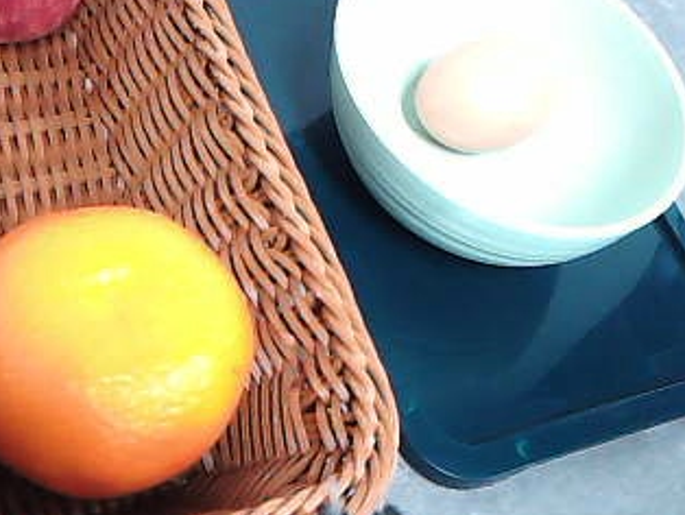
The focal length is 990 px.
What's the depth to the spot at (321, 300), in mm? 272
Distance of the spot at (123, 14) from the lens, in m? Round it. 0.34
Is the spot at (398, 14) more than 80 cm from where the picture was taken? No.
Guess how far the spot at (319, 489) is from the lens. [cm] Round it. 24
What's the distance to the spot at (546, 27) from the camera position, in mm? 411
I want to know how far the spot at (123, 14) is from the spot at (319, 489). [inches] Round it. 7
